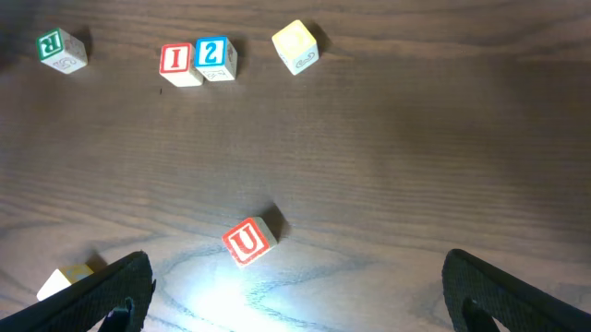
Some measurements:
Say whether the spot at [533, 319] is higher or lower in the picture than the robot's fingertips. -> In the picture, the spot at [533, 319] appears lower than the robot's fingertips.
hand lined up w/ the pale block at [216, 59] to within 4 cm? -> nope
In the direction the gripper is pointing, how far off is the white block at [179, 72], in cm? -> The white block at [179, 72] is 21.4 cm ahead.
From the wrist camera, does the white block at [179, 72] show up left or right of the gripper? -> Left, that's it.
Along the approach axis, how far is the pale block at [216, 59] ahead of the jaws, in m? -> Approx. 0.212 m.
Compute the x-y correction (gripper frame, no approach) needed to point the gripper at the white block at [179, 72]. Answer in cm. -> You'd move 10.6 cm to the left and 3.4 cm up.
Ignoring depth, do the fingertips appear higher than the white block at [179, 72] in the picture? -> Nope.
